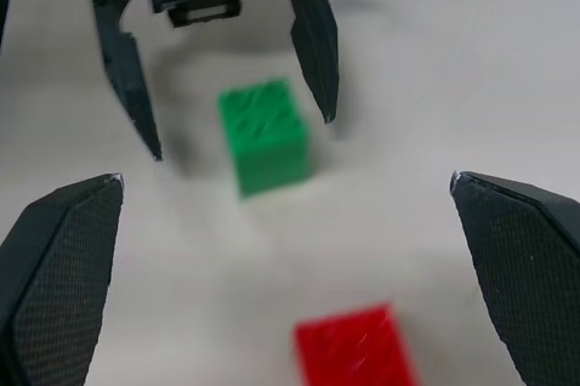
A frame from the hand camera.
Would a gripper moving from the red cube seen at (359, 380) to the green cube seen at (266, 141) need to go rightward in the frame?
A) yes
B) no
Answer: B
Suppose the robot spins its wrist half a turn around the camera's viewing axis. Would the green cube seen at (266, 141) then appear right or left of the red cube seen at (359, 380)?
A) right
B) left
Answer: A
